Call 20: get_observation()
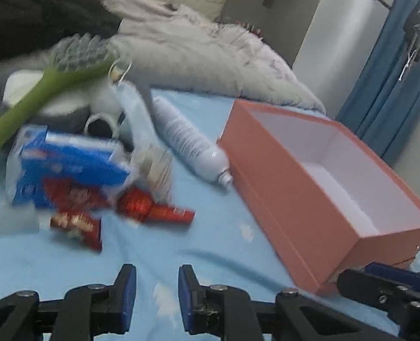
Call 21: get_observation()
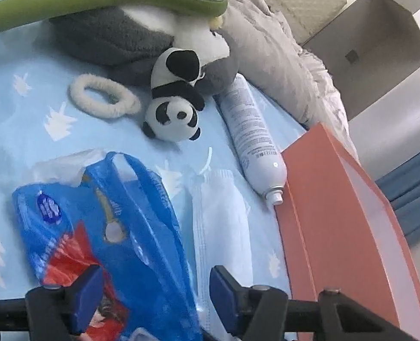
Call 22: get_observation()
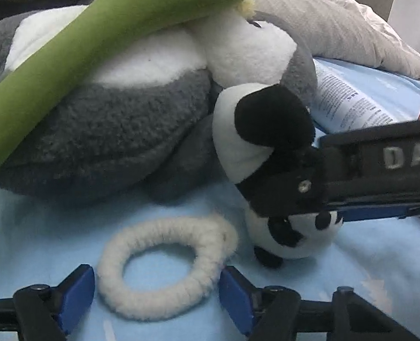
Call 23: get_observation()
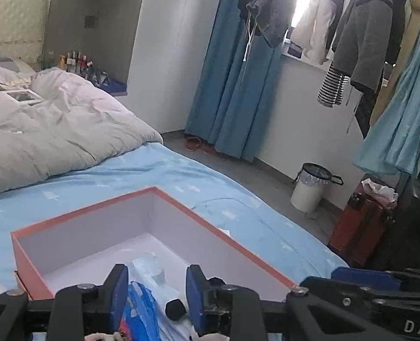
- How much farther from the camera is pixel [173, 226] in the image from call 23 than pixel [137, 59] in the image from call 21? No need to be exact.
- 28 cm
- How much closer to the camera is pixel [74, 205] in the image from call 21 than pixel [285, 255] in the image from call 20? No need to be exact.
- 27 cm
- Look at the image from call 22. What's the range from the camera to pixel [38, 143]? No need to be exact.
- about 13 cm
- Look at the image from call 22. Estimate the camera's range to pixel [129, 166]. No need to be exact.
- about 16 cm
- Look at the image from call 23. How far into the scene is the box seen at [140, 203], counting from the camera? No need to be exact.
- about 63 cm
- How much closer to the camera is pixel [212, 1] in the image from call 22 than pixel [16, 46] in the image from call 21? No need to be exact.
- 8 cm
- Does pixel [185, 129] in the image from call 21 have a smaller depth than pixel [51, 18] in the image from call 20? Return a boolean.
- true
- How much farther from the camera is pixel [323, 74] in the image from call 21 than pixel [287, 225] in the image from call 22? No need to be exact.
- 118 cm
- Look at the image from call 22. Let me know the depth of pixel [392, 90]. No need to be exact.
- about 52 cm
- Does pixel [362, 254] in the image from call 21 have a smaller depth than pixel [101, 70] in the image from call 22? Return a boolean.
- false
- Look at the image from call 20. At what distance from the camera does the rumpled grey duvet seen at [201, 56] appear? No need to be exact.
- about 83 cm
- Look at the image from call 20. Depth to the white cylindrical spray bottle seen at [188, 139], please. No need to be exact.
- about 55 cm
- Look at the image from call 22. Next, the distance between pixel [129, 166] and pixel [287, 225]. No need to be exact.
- about 9 cm
